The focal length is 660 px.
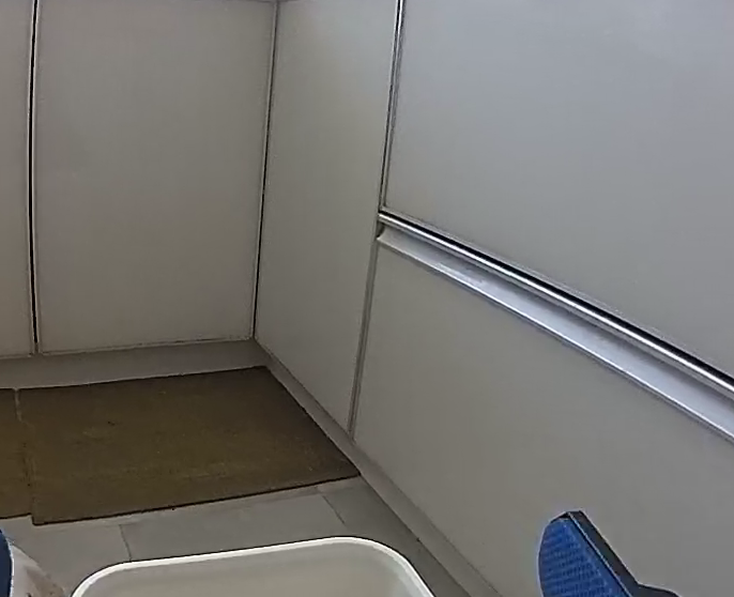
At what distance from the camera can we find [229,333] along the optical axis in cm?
119.7

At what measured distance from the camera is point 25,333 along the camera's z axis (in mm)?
1000

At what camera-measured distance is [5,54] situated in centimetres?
84.4

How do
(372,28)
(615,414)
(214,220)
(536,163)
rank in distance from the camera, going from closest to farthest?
(615,414)
(536,163)
(372,28)
(214,220)

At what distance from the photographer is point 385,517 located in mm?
889

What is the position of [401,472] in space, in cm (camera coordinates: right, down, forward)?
(4.6, 21.4, 80.0)

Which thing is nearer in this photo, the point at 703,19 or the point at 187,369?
the point at 703,19

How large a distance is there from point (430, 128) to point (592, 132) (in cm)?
23.5

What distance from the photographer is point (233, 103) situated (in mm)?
1058

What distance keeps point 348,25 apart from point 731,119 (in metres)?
0.583

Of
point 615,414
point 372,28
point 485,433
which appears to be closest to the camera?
point 615,414

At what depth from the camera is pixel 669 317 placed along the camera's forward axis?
0.462 meters

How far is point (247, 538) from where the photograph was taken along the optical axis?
80.1 centimetres

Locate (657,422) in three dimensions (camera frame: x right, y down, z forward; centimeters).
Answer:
(22.7, 9.0, 46.9)

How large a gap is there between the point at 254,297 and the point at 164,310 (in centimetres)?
16.9

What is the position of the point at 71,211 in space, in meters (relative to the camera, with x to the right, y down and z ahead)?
(-0.470, -0.146, 0.979)

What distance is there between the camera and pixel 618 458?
502mm

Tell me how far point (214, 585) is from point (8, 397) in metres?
0.819

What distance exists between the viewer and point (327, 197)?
0.934 metres

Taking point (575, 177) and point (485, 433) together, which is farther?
point (485, 433)

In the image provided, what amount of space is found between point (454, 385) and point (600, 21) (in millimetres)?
398

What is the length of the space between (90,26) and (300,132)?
0.373 m

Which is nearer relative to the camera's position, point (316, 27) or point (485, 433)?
point (485, 433)
